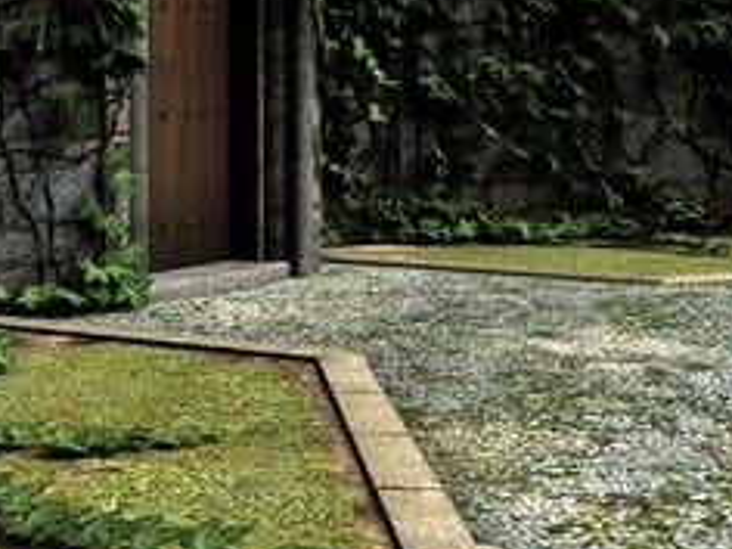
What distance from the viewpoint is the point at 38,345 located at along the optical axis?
19.6ft

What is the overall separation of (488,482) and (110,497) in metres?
1.04

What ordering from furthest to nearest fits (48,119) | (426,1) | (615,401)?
(426,1) → (48,119) → (615,401)

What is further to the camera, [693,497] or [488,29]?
[488,29]

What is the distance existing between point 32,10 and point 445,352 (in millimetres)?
2228

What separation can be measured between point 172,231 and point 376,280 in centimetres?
108

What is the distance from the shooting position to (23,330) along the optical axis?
6.22 meters

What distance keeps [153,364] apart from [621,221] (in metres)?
5.31

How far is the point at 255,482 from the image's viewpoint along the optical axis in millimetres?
4114

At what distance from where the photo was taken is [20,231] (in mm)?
6665

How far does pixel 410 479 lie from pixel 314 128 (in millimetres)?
4274

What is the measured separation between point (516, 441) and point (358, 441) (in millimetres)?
539

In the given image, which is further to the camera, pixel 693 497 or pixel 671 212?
pixel 671 212

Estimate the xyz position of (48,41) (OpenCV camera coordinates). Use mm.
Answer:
(-1330, -973, 6576)

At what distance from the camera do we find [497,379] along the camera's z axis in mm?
5670

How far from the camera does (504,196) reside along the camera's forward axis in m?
10.2

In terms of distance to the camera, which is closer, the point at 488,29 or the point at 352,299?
the point at 352,299

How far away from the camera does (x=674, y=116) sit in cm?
1070

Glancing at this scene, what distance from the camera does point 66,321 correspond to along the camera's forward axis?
656 centimetres

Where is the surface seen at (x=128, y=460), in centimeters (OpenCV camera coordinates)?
(-64, 50, 429)

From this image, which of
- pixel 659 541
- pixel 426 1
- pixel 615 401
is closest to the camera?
pixel 659 541

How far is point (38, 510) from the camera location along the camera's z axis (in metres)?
3.56

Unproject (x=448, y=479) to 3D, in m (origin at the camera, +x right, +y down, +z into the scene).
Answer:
(0.22, 0.55, 4.38)
